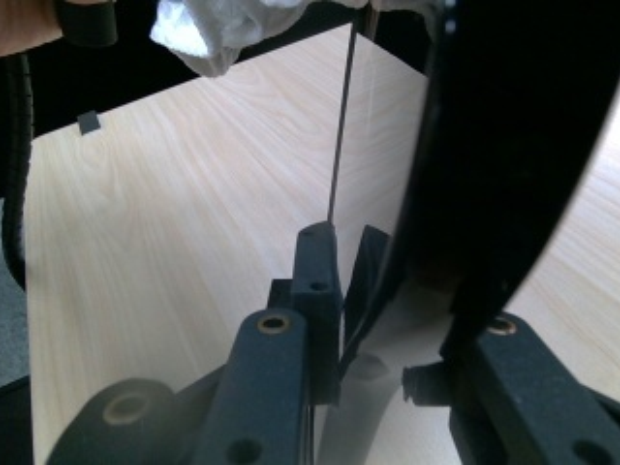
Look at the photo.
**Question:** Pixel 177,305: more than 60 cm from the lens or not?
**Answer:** No.

